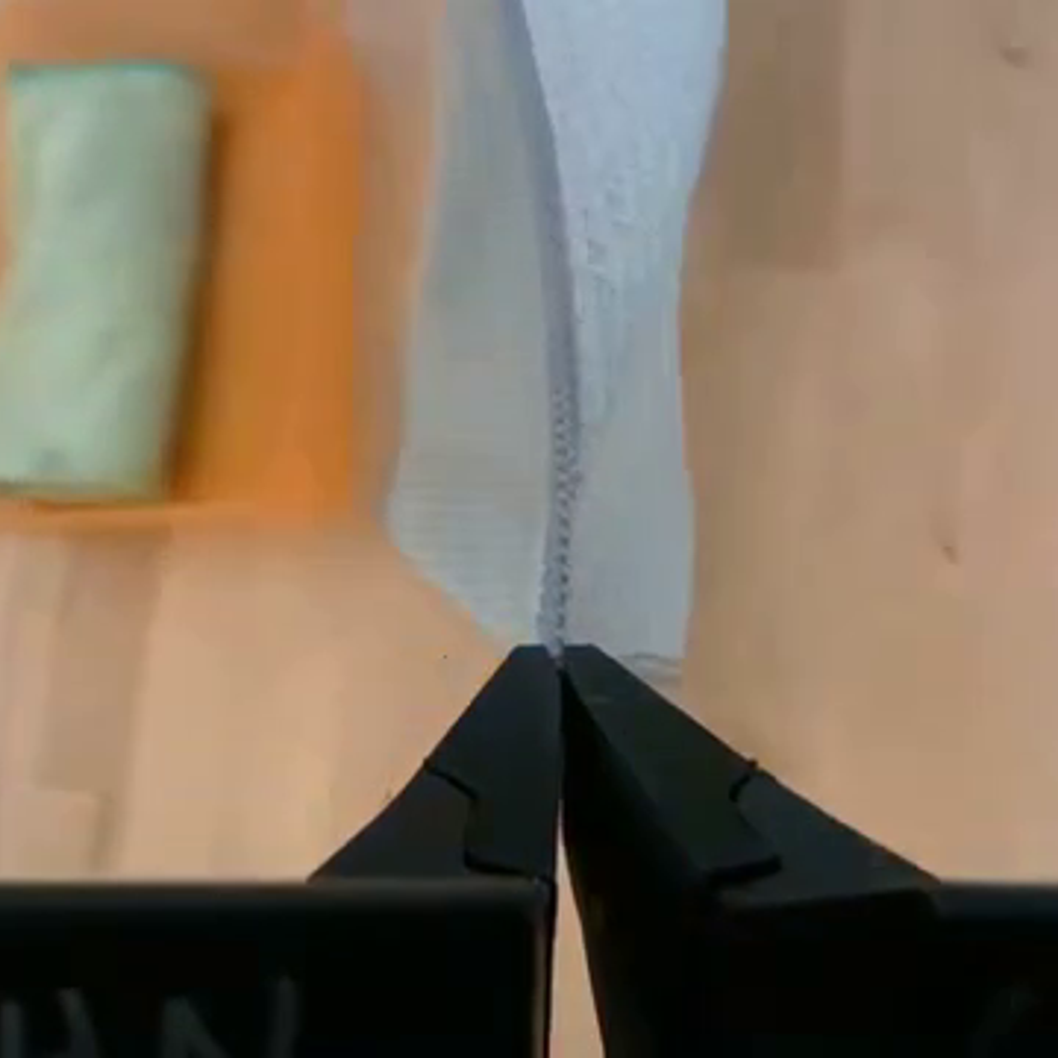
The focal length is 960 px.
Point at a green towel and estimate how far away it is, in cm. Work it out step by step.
Pixel: (110, 121)
Endpoints: (6, 271), (190, 291)
Size in pixels = √((190 − 6)² + (291 − 271)²) = 185 px
Actual size ≈ 8.7 cm
Distance from the camera = focal length × actual size ÷ size in pixels = 960 × 8.7 ÷ 185 = 45.1 cm
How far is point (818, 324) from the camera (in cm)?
38.0
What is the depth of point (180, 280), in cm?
43.4
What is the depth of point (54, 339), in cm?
42.3
